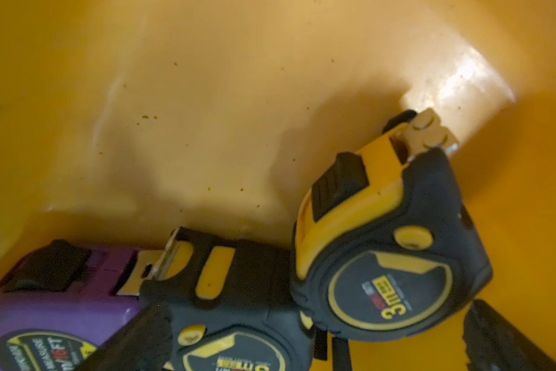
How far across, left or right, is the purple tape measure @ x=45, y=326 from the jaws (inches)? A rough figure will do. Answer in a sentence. Laterally, the purple tape measure @ x=45, y=326 lies away from the gripper tips by 4 in to the left.
